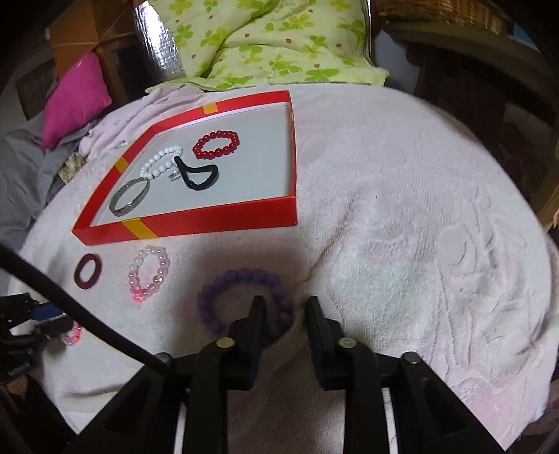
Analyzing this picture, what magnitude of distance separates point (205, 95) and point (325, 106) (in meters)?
0.374

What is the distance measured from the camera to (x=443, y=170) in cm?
19.4

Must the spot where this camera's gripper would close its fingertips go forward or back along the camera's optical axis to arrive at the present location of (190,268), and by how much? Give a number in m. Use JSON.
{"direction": "forward", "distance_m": 0.020}

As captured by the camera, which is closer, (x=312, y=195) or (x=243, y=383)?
(x=243, y=383)

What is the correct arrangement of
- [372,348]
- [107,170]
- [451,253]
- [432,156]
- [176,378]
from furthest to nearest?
[107,170] > [432,156] > [451,253] > [372,348] > [176,378]

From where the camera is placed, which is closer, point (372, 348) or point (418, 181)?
point (372, 348)

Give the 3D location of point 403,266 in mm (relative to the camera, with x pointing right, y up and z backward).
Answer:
(85, -14, -135)

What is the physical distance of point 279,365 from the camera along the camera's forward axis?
10.6 cm

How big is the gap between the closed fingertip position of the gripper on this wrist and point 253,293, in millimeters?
22

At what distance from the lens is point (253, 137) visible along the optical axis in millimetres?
241

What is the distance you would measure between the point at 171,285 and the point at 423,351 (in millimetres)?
178

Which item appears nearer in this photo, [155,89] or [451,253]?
[451,253]

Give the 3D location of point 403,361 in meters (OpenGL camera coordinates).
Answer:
(0.045, -0.044, -0.064)

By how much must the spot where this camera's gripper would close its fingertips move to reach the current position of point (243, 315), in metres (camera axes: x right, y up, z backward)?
(-0.026, -0.006, 0.003)

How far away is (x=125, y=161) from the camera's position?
10.03 inches

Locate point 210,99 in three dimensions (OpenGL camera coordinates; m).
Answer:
(-0.194, 0.393, -0.453)

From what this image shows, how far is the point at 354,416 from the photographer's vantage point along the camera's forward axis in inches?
1.67

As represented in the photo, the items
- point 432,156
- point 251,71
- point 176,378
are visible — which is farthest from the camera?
point 251,71

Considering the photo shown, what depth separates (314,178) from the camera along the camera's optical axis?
0.633ft

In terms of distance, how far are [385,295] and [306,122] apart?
0.250 meters

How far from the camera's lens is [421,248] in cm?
14.2

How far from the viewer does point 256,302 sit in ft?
0.373

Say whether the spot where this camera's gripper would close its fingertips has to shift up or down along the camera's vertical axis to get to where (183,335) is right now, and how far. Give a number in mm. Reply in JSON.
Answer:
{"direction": "down", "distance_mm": 22}

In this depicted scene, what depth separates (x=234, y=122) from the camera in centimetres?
27.8

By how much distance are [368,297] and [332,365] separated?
0.067 m

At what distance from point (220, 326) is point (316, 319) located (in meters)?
0.061

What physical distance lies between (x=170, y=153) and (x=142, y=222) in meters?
0.161
